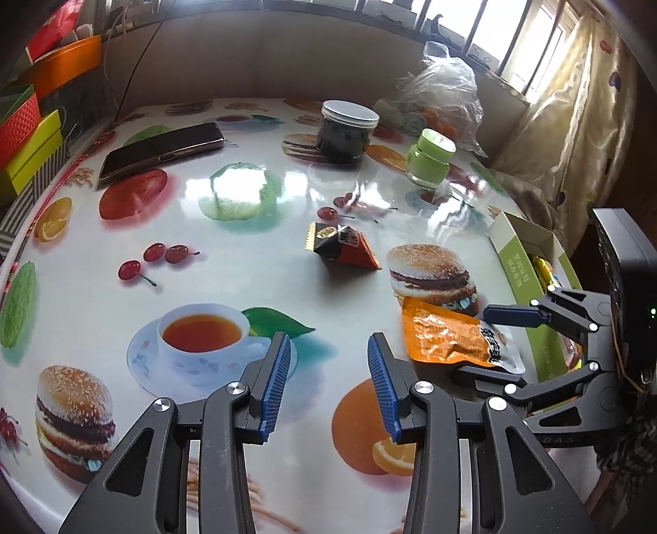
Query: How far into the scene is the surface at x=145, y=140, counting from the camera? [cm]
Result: 23.1
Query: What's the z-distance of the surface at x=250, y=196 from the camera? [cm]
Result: 21.4
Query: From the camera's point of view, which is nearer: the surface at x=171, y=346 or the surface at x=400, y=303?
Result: surface at x=171, y=346
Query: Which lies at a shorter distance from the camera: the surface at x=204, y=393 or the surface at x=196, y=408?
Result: surface at x=196, y=408
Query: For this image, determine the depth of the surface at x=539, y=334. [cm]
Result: 17.7
